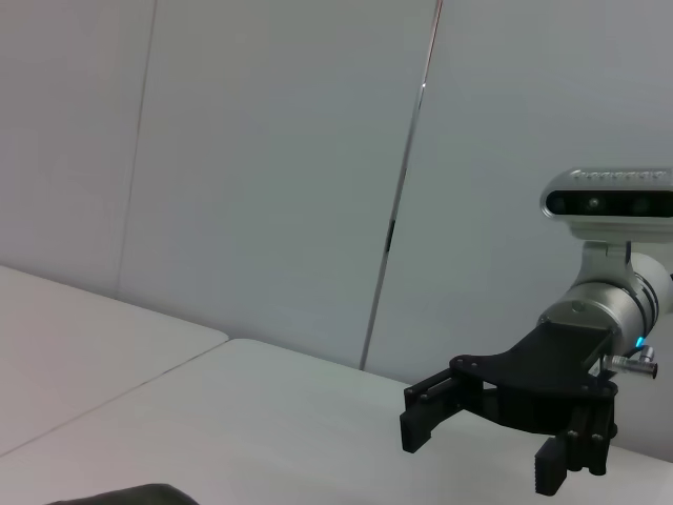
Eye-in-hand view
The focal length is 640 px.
Q1. Can you tell how much farther the camera is from the point at 69,96 than from the point at 181,440 (cm)?
A1. Roughly 31.0 centimetres

Q2. Could you estimate how far the point at 204,378 is from the camera (cm)?
A2. Roughly 67.5 centimetres

Q3. Could you tell me how far apart the point at 181,440 and the point at 204,378 really are (cm)?
A3. Roughly 13.8 centimetres

Q4. Which sits further from the lens, the point at 354,332 or the point at 52,431?
A4. The point at 354,332

Q5. Work out how far the point at 41,141 is from the camera's viewpoint. Use cm.
A5. Roughly 86.8 centimetres

